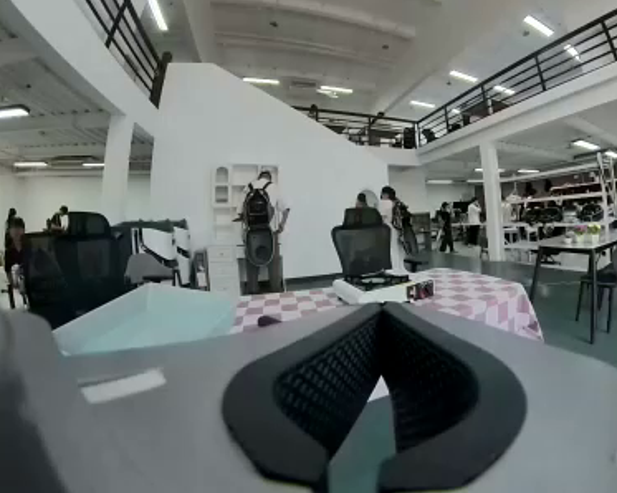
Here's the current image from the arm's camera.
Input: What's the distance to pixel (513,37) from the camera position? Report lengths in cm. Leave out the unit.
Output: 319
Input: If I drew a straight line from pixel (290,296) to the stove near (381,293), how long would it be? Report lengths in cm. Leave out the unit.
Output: 46
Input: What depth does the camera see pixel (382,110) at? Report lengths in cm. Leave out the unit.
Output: 769
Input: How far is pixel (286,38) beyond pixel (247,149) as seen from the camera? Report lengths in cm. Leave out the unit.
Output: 187
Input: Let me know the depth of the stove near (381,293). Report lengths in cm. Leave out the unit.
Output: 91
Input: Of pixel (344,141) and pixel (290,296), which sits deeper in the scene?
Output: pixel (344,141)
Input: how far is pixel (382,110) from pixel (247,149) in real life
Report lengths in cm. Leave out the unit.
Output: 614
